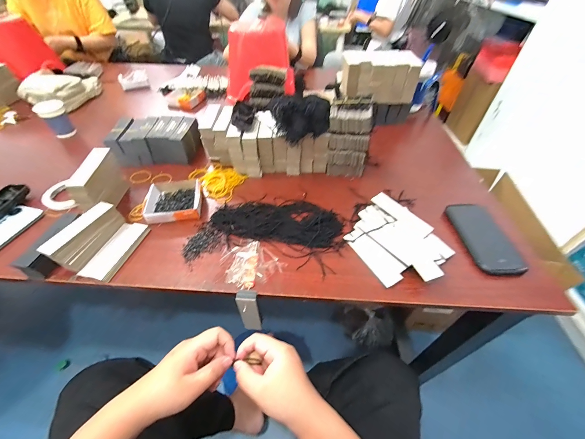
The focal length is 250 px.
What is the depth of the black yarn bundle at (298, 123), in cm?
57.2
